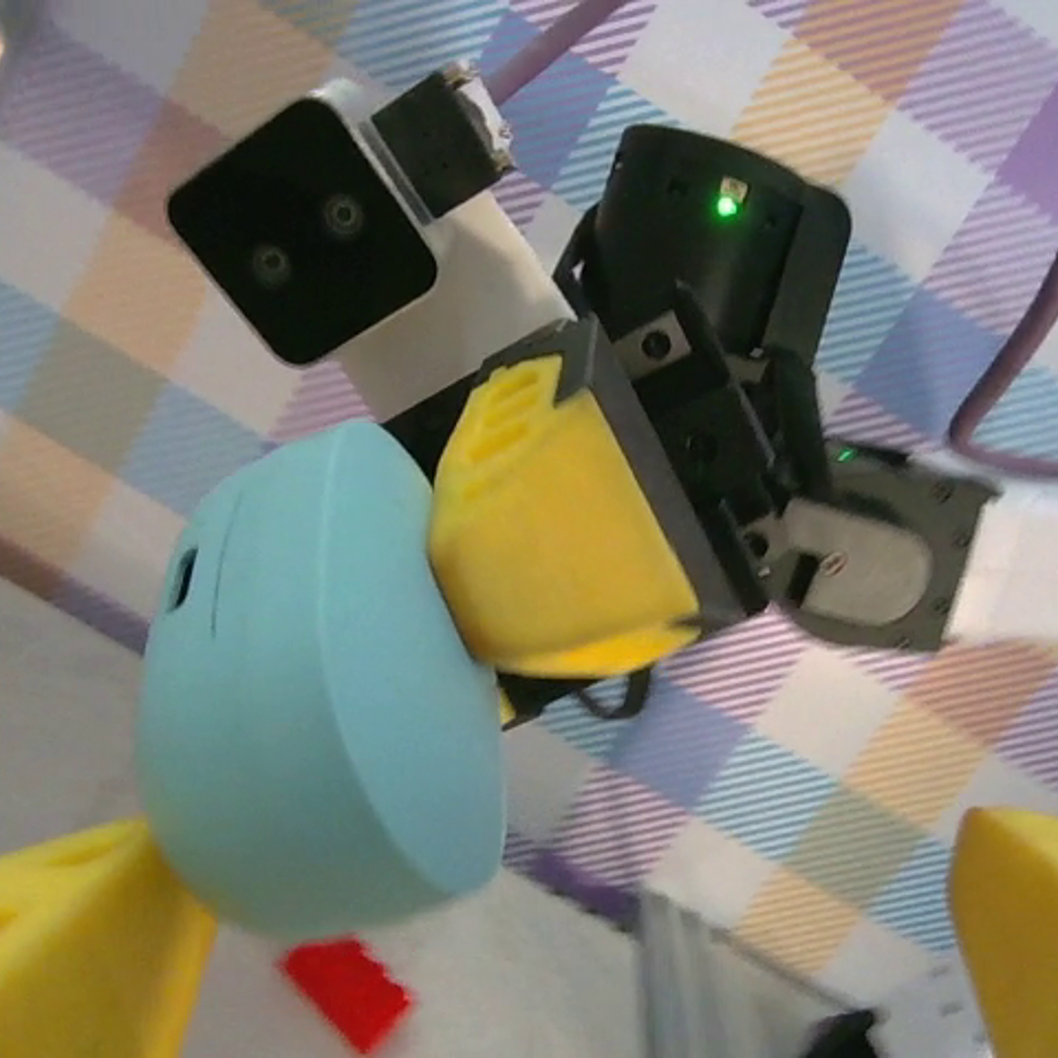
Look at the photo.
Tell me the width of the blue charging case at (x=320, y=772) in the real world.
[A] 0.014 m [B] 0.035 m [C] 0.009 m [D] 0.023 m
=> [B]
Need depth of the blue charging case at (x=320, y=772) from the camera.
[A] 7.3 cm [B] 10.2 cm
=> [A]
